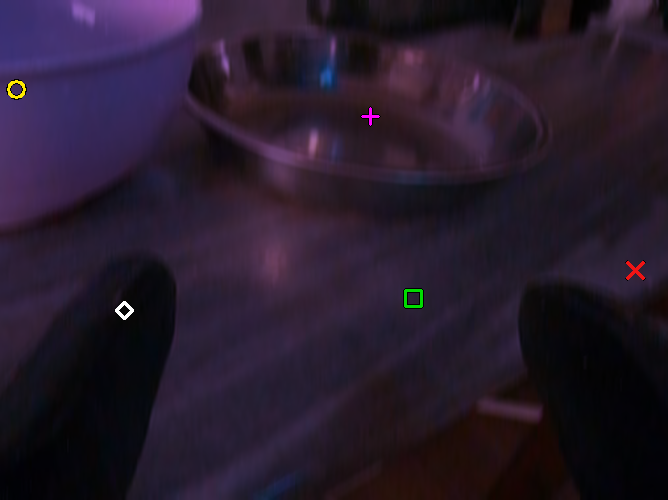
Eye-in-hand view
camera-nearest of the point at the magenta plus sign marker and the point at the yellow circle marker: point at the yellow circle marker
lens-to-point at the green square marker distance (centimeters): 19.5
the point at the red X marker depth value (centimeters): 23.5
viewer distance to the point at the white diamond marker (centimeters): 7.6
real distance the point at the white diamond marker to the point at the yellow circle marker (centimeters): 9.5
